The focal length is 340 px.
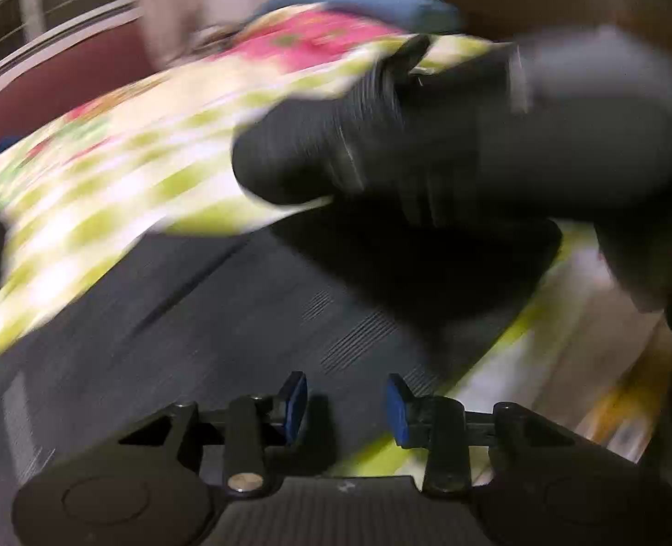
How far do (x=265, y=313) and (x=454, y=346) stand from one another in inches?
4.38

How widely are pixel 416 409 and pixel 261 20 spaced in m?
1.377

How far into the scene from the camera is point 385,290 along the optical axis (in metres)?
0.204

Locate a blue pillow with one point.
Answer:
(380, 3)

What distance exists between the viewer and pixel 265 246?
23.5 cm

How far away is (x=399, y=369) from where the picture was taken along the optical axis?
0.572 ft

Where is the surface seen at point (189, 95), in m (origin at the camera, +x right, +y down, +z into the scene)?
(-0.316, -0.388, 0.626)

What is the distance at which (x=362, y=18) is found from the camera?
736mm

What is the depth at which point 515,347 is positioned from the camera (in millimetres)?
183

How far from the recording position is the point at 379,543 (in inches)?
1.64

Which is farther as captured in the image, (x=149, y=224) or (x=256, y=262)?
(x=149, y=224)

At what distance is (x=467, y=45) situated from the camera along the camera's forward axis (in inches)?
25.80

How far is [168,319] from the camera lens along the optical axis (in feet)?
0.679

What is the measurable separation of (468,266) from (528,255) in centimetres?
5.3

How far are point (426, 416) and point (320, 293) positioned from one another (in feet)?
0.398

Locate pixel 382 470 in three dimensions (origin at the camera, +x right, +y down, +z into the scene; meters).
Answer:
(0.022, 0.093, 0.144)

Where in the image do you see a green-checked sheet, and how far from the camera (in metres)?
(112, 183), 0.376 metres

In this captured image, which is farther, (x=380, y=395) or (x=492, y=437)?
(x=380, y=395)

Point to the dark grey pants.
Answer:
(232,312)

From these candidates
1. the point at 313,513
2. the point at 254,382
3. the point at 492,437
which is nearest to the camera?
the point at 313,513
